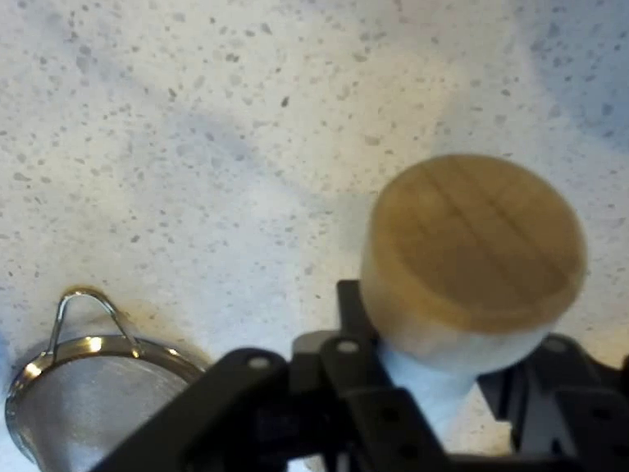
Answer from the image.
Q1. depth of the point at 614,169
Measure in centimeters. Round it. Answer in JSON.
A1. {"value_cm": 25}

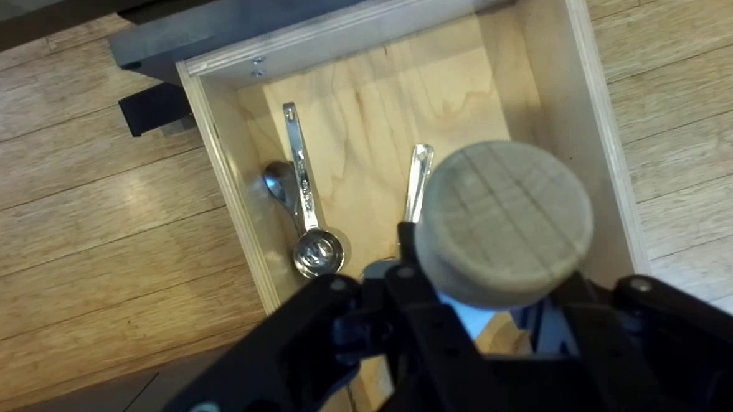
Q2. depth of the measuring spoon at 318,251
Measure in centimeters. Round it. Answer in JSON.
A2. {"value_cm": 39}

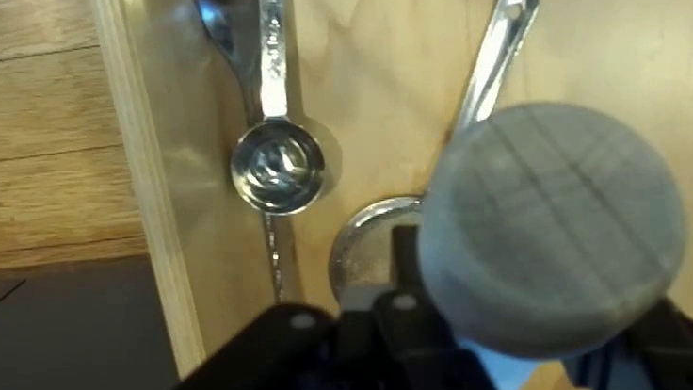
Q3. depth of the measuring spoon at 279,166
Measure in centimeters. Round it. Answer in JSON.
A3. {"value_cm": 31}

